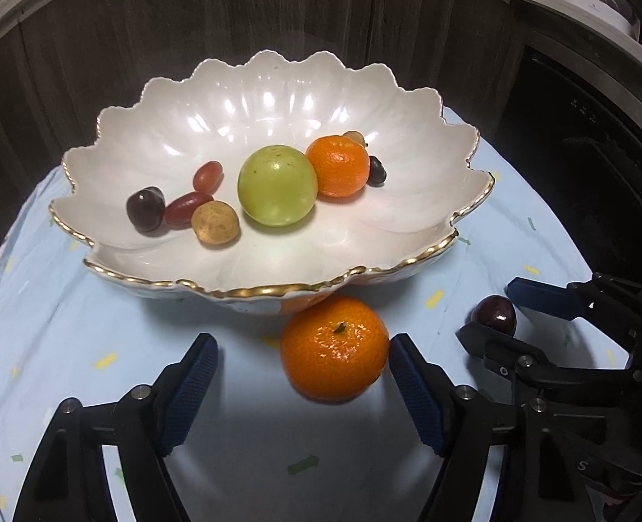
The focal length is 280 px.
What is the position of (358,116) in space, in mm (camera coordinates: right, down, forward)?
(37, -137, 238)

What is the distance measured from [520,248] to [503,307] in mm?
87

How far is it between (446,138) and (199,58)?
391mm

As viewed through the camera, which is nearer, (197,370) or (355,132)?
(197,370)

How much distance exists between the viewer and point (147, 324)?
130mm

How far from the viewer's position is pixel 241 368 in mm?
125

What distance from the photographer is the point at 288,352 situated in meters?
0.107

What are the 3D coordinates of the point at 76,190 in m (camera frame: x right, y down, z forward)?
(-0.144, -0.043, 0.113)

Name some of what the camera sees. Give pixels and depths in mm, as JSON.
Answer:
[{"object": "loose tangerine", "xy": [334, 349], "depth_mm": 102}]

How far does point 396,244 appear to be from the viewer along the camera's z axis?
0.146 m

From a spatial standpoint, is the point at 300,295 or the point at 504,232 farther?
the point at 504,232

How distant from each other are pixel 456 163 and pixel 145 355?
220mm

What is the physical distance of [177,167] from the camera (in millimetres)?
203

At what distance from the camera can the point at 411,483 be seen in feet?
0.312

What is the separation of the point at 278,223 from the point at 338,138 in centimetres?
7.2

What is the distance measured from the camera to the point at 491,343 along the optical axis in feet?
0.376

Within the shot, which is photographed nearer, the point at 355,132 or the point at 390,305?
the point at 390,305

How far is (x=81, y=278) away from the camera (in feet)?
0.452
